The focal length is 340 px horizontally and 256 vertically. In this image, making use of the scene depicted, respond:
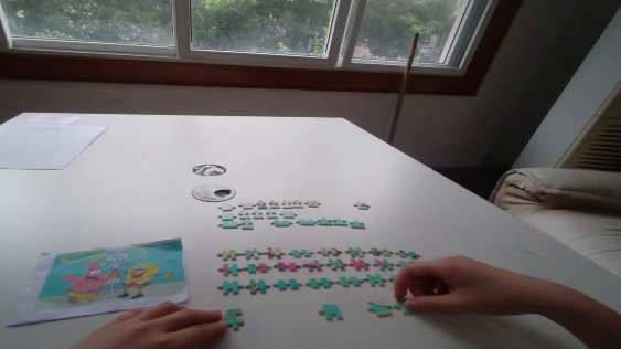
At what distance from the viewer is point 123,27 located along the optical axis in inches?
233.25

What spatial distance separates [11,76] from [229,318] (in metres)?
1.758

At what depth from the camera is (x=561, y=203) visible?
1.435 metres

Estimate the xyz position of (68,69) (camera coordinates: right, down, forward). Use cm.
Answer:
(-103.3, -59.8, 133.5)

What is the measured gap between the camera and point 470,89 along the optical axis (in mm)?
2082

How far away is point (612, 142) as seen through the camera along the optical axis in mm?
1740

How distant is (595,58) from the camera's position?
1683 mm

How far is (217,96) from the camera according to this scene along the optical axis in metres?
1.583

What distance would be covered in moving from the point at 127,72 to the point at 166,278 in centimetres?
142.9

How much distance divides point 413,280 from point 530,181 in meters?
1.367

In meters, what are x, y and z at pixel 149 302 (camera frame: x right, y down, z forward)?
(-0.151, 0.158, 0.294)

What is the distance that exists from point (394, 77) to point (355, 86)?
20.2cm

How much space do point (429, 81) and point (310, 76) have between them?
719mm

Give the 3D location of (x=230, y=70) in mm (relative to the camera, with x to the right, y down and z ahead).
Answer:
(-353, -602, 1456)

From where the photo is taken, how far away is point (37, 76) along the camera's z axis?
133.2 cm

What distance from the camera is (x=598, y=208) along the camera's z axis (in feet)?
4.583

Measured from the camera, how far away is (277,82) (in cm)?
160.2
